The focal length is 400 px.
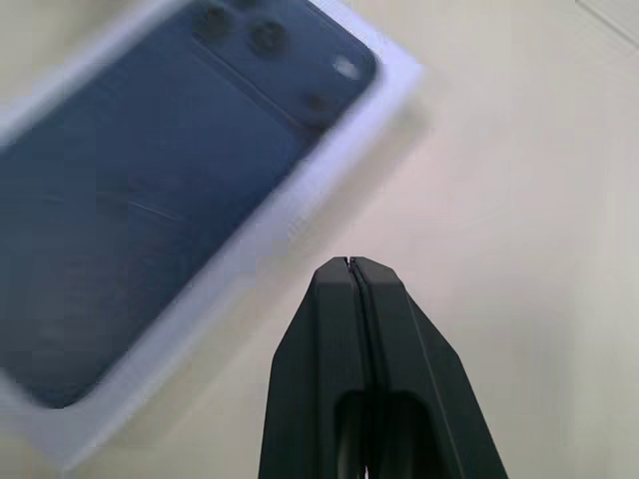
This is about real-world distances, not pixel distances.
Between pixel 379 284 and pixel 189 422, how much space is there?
76 millimetres

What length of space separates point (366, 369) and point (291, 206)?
8.5 centimetres

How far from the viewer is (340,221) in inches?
5.72

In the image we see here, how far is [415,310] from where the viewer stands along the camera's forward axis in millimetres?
73

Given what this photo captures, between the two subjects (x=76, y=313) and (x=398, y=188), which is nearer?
(x=76, y=313)

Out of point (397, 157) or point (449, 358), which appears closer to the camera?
point (449, 358)

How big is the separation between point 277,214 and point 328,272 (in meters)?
0.059

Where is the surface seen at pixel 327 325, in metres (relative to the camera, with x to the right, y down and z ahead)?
(0.002, 0.015, 0.067)

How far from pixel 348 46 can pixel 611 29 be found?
15.9 cm

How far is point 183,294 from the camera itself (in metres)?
0.122

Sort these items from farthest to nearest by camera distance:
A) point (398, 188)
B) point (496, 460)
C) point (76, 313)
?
point (398, 188) > point (76, 313) > point (496, 460)

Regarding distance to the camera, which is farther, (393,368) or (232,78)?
(232,78)

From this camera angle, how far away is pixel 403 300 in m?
0.072

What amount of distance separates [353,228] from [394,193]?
0.024 meters

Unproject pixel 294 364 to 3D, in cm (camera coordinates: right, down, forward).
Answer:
(-0.3, 2.0, 6.4)

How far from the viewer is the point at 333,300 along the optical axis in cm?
7.2

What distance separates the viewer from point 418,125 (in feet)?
0.538

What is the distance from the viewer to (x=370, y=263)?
0.089 m

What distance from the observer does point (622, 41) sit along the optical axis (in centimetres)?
20.7

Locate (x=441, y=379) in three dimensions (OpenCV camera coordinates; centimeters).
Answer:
(2.0, 2.2, 6.1)

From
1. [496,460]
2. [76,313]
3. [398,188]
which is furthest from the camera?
[398,188]

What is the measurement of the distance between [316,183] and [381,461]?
100 mm

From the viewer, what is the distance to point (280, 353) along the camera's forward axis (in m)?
0.067
